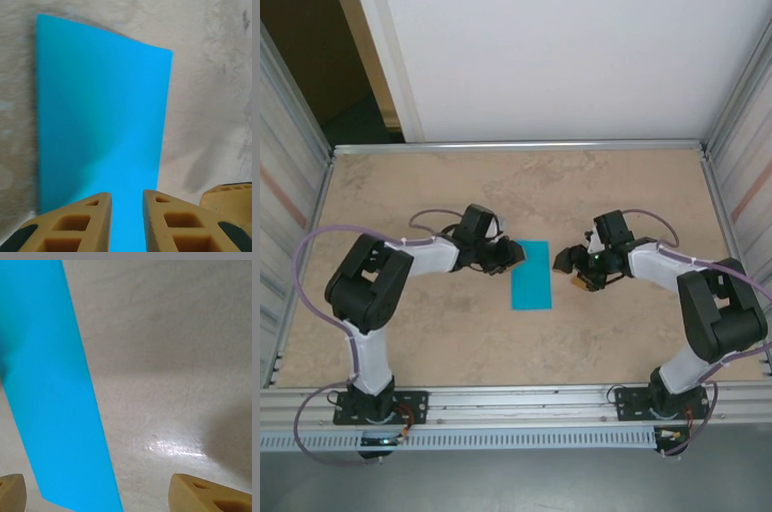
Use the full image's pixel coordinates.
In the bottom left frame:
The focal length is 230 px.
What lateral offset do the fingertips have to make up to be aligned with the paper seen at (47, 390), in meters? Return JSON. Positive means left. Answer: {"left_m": 0.035}
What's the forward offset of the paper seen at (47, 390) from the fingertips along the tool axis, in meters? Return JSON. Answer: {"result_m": 0.078}
